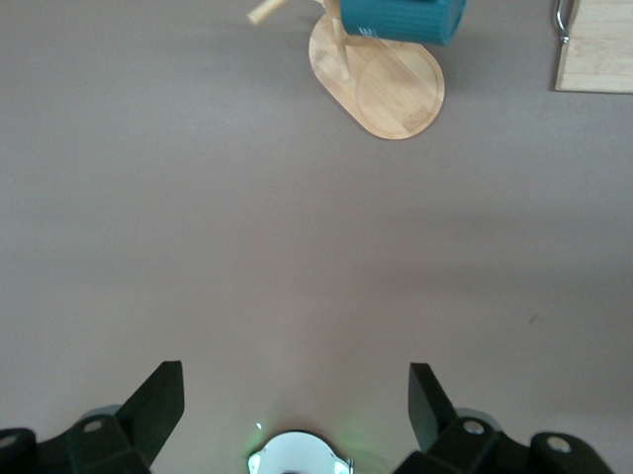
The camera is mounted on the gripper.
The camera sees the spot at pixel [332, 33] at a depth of 54.5 cm.
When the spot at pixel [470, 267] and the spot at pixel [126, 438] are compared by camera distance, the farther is the spot at pixel [470, 267].
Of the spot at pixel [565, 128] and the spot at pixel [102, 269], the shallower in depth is the spot at pixel [565, 128].
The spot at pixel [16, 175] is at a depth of 63.3 cm.
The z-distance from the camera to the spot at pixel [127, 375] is 70.8 cm.
